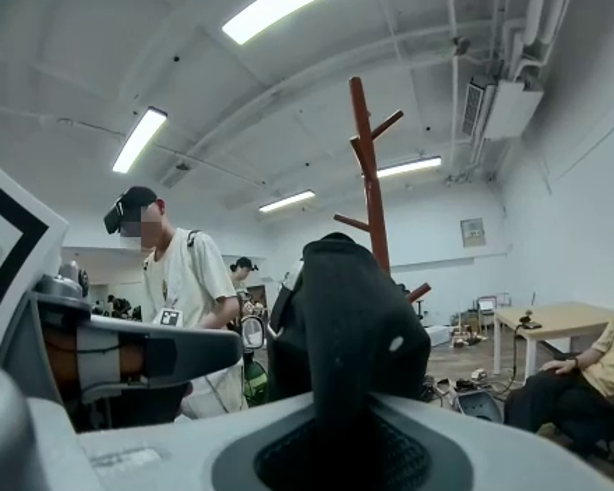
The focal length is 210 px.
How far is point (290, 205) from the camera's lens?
17.084 ft

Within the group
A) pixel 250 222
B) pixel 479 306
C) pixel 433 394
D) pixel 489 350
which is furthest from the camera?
pixel 250 222

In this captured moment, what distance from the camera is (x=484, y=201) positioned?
3.313 meters

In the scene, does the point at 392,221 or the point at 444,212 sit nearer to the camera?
the point at 444,212

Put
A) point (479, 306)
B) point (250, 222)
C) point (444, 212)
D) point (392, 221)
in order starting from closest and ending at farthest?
point (479, 306) < point (444, 212) < point (392, 221) < point (250, 222)

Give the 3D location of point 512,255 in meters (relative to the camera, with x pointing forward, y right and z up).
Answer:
(2.758, 3.713, -0.025)

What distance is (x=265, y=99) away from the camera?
8.101ft

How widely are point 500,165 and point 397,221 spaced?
92.16 inches

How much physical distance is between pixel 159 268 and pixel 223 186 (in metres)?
3.818

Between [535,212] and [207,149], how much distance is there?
4896mm

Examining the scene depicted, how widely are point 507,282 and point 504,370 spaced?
239.4 cm

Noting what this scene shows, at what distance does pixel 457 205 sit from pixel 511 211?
3.529ft

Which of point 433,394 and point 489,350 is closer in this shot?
point 433,394

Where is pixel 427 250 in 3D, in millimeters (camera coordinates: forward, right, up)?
(3838, 2423, -35)

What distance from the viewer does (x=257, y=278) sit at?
205.50 inches

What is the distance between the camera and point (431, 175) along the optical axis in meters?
3.633

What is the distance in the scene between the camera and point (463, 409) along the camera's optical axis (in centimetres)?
102.4

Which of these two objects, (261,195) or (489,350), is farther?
(261,195)

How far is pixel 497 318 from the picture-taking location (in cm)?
150.4

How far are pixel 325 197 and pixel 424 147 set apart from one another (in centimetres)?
242.7

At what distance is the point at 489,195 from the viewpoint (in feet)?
10.756

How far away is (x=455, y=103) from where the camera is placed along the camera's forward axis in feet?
5.862

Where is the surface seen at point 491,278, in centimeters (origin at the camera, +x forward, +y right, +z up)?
(308.6, 354.8, -50.8)
